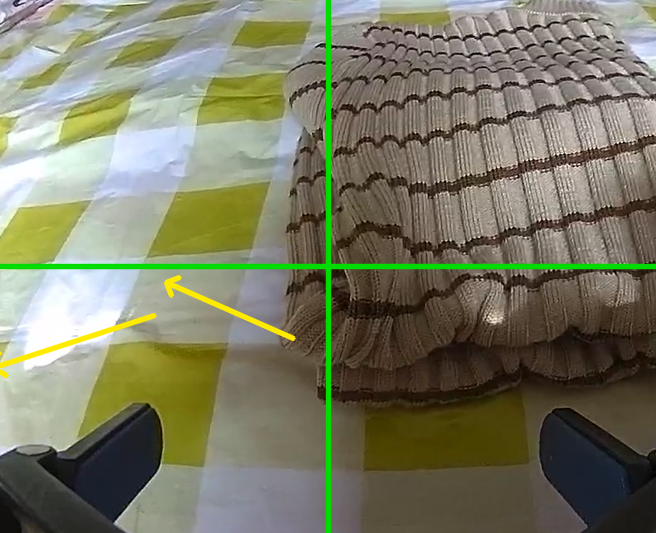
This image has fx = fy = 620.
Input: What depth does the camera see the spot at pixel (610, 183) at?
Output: In this image, the depth of the spot at pixel (610, 183) is roughly 0.208 metres.
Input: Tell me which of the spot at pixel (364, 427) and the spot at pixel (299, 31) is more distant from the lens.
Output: In this photo, of the spot at pixel (364, 427) and the spot at pixel (299, 31), the more distant one is the spot at pixel (299, 31).
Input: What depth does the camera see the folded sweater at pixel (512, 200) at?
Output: The folded sweater at pixel (512, 200) has a depth from the camera of 0.214 metres.
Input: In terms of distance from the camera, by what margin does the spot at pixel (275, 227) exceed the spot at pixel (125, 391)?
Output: Along the optical axis, the spot at pixel (275, 227) lies beyond the spot at pixel (125, 391) by 0.063 metres.
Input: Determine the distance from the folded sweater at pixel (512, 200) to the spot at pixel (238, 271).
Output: The real-world distance between the folded sweater at pixel (512, 200) and the spot at pixel (238, 271) is approximately 0.129 metres.
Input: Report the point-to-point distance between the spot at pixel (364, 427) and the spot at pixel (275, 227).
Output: Between the spot at pixel (364, 427) and the spot at pixel (275, 227), the distance is 0.123 metres.
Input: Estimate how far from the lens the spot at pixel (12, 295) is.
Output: Seen from the camera, the spot at pixel (12, 295) lies at a depth of 0.294 metres.
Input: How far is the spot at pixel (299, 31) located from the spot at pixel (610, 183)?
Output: Between the spot at pixel (299, 31) and the spot at pixel (610, 183), the distance is 0.329 metres.
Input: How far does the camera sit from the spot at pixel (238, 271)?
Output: The spot at pixel (238, 271) has a depth from the camera of 0.282 metres.
